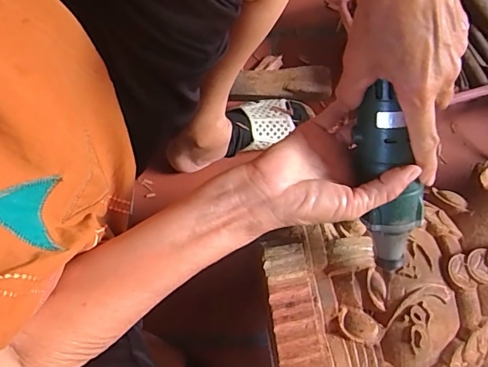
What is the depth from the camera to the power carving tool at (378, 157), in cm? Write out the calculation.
Edges: (376, 81), (400, 267)
Physical size across the view ~ 15.7 cm
Size in pixels = sqrt((400 - 376)**2 + (267 - 81)**2) = 188 px
Focal length ~ 420 px
Depth = focal length * physical size / size in pixels = 420 * 15.7 / 188 = 35.1 cm
